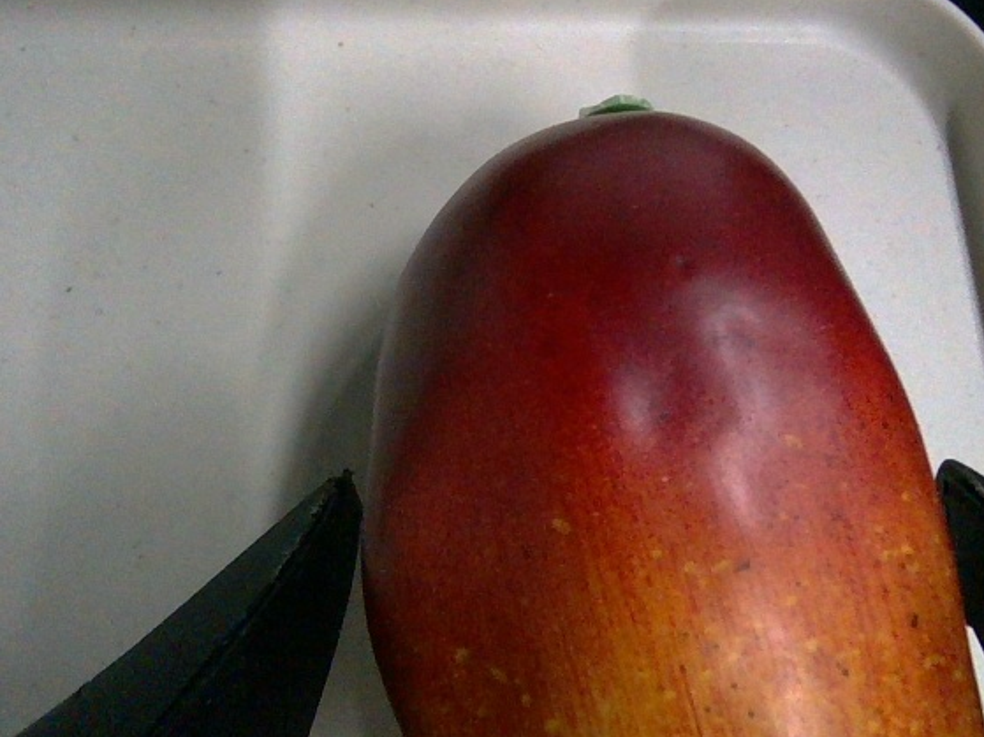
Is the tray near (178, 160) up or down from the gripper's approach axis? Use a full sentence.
For pointing at the tray near (178, 160), the required vertical shift in gripper coordinates is up.
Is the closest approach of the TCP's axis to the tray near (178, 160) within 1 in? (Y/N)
N
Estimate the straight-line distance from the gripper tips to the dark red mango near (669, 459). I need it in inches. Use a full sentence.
The separation between the fingertips and the dark red mango near (669, 459) measures 1.5 in.
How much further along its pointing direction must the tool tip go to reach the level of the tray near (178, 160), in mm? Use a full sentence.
The tray near (178, 160) lies ahead of the gripper tips, along the gripper axis, by 45 mm.
